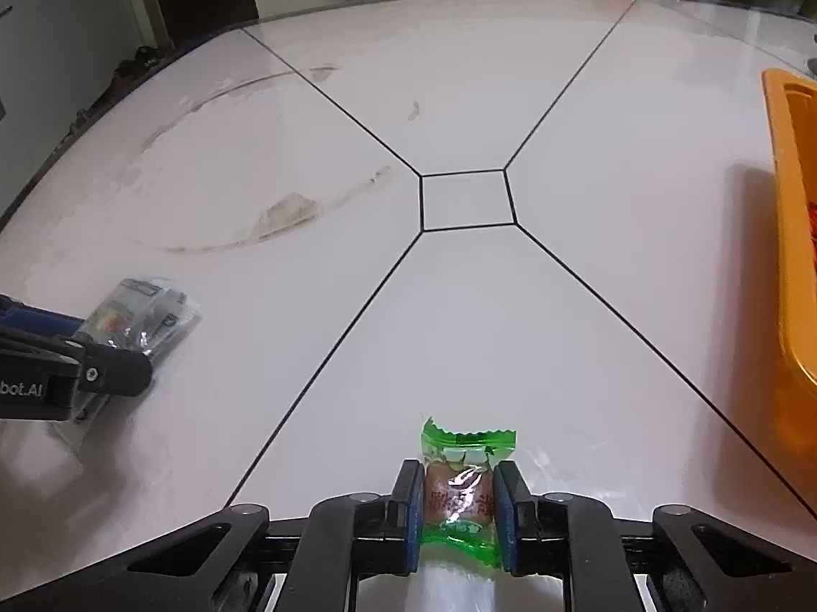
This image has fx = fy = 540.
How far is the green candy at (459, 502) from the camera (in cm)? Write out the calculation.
True size ≈ 3.2 cm
Endpoints: (453, 547), (469, 433)
Size in pixels = √((469 − 453)² + (547 − 433)²) = 115 px
Distance = focal length × true size ÷ size in pixels = 540 × 3.2 ÷ 115 = 15.0 cm
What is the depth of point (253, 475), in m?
0.182
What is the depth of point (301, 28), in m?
0.449
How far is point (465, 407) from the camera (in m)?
0.195
